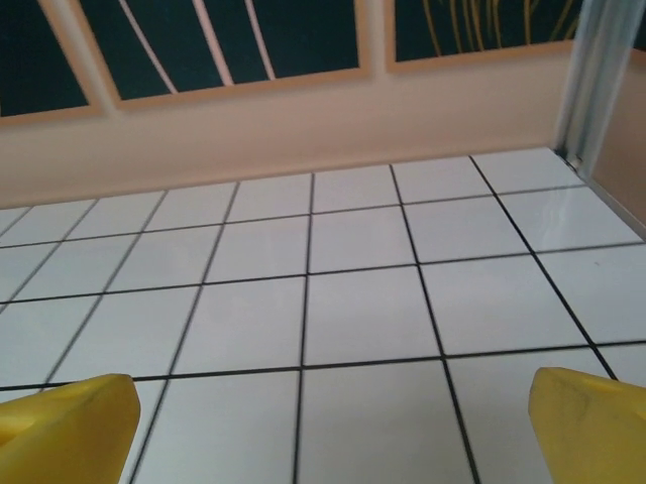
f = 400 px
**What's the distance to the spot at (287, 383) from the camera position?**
Approximately 27.6 cm.

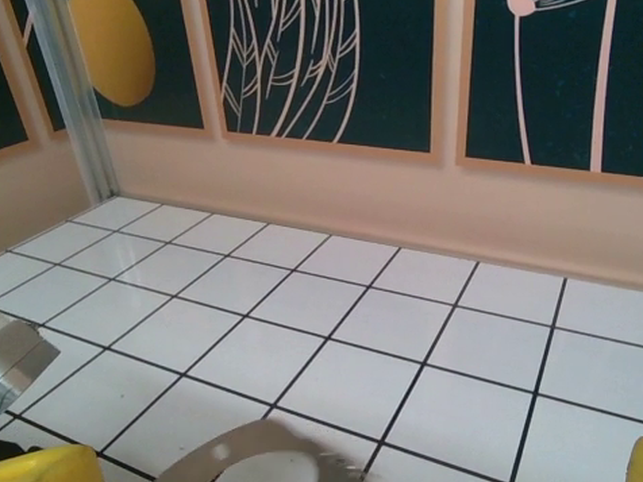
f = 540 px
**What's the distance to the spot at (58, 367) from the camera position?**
Approximately 51.8 cm.

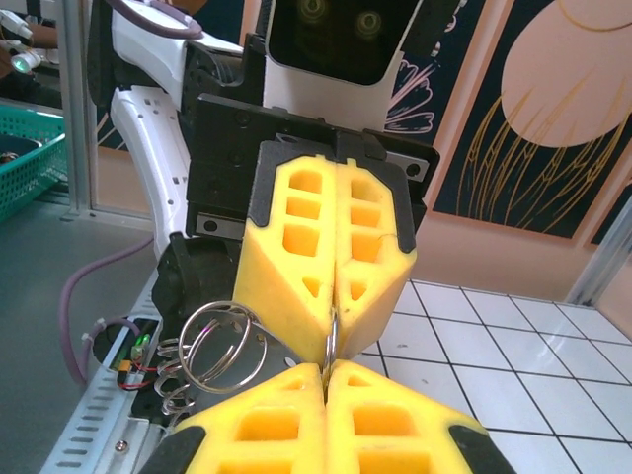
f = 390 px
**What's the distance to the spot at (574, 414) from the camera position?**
Approximately 50.2 cm.

